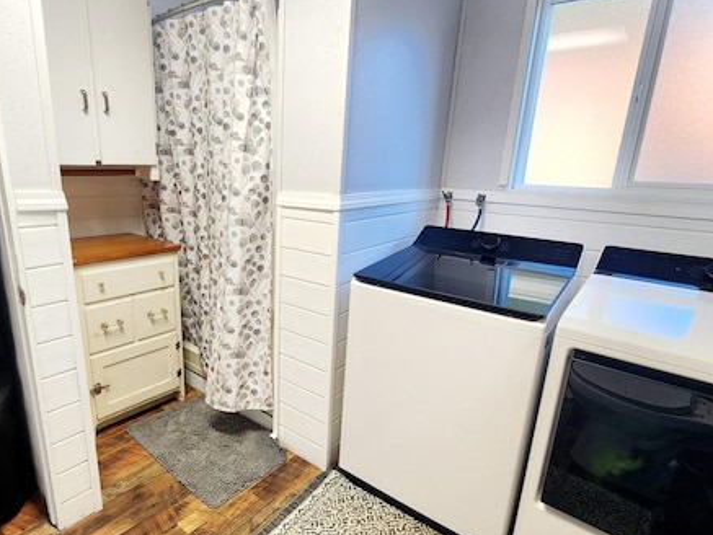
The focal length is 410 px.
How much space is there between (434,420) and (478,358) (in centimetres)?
29

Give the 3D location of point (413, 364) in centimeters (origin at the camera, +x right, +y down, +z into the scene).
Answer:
(18, 35, 148)

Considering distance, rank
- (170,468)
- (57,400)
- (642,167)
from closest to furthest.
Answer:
(57,400), (170,468), (642,167)

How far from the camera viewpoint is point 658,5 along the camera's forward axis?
1864mm

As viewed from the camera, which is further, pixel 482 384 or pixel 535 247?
pixel 535 247

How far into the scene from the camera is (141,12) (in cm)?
193

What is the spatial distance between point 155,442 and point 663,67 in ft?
8.90

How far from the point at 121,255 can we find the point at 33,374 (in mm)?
686

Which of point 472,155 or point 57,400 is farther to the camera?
point 472,155

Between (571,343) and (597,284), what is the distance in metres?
0.49

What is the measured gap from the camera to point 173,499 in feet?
4.95

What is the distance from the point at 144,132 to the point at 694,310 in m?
2.36

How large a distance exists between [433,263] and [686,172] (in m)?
1.06

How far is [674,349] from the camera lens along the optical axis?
3.72 feet

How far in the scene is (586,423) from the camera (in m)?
1.25

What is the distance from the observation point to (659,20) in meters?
1.87

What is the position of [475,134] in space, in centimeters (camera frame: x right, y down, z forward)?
(57, -66, 220)

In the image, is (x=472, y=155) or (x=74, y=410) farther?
(x=472, y=155)

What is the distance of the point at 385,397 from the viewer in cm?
156

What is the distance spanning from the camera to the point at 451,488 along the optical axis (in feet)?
4.85

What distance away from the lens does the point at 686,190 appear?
1862 mm

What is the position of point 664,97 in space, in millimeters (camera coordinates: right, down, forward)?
(1224, -688, 1909)

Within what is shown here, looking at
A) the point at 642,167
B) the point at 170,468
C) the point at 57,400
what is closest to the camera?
the point at 57,400
